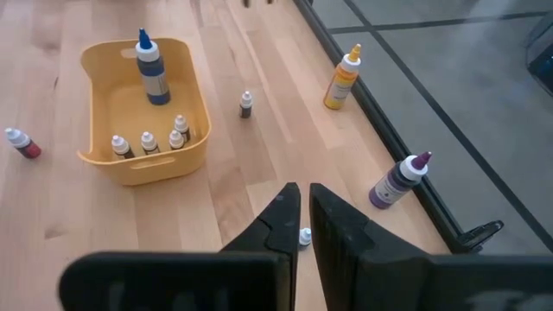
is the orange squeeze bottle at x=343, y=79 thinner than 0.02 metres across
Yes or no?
no
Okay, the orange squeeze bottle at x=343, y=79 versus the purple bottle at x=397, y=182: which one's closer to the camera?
purple bottle
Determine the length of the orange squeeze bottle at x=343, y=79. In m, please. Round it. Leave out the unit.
0.11
